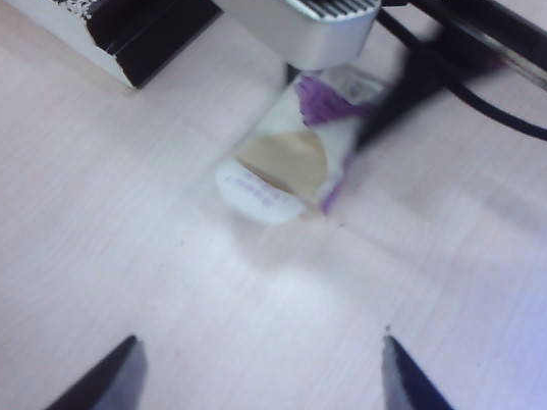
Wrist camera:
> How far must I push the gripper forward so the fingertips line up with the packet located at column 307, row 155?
14.3 centimetres.
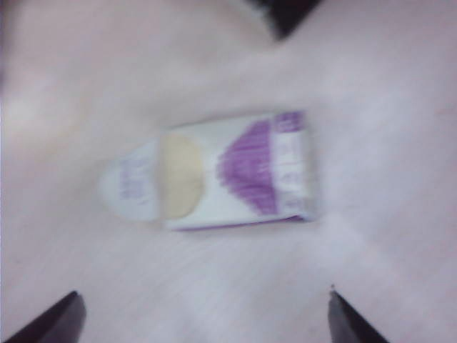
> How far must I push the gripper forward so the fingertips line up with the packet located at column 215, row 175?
6.8 centimetres.
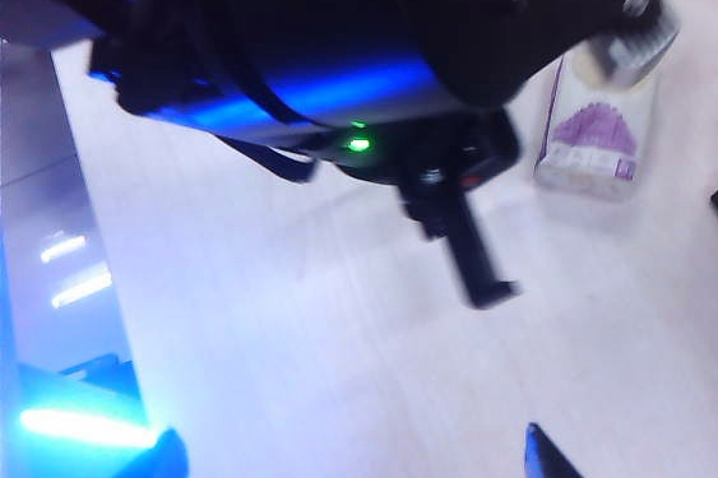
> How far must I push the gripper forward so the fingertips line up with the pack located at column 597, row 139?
22.4 centimetres.
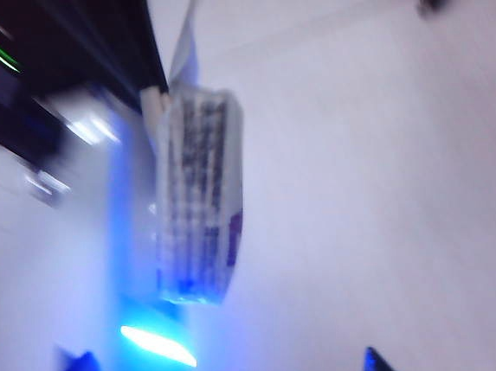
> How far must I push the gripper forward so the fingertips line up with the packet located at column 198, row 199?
5.1 centimetres.
